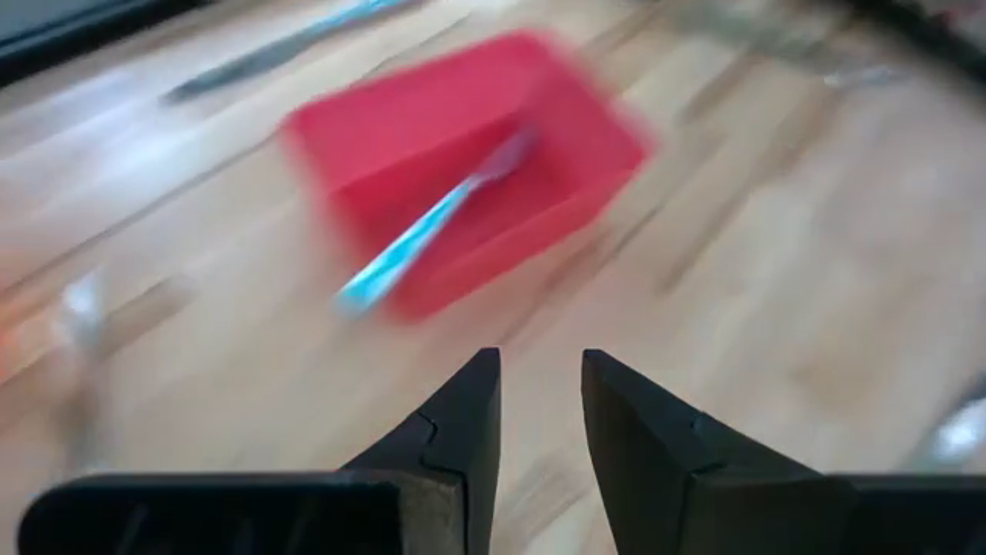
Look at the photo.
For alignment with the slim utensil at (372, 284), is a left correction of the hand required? yes
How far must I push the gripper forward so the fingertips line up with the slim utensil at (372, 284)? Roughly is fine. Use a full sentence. Along the tool axis, the slim utensil at (372, 284) sits beyond the tool tip by 10 cm.
